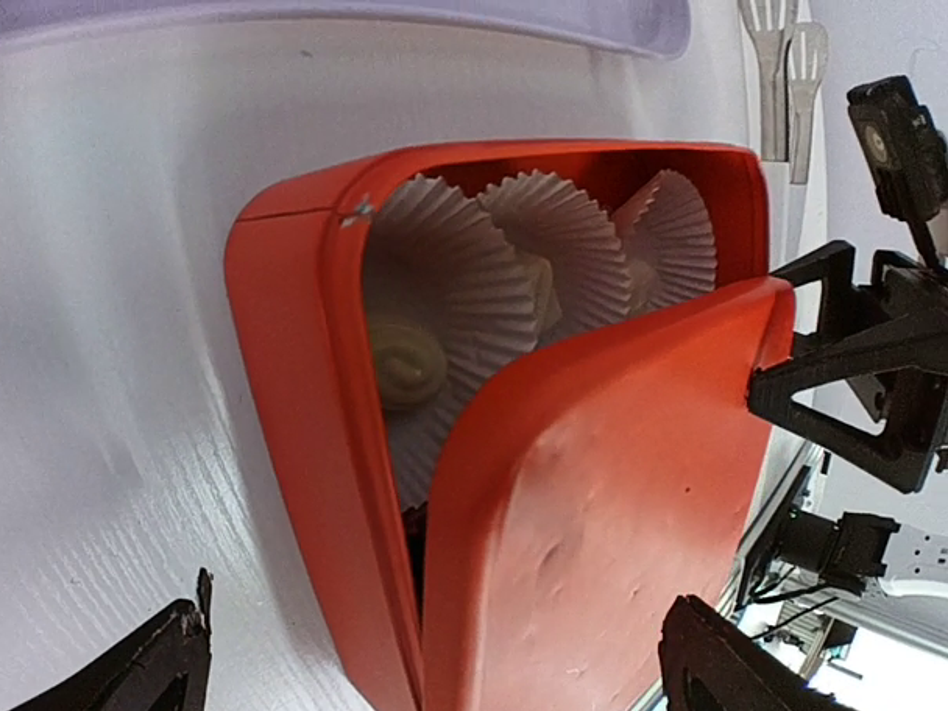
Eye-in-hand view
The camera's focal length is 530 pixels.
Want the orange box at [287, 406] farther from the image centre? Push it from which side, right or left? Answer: right
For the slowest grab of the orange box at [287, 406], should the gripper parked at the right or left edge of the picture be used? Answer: right
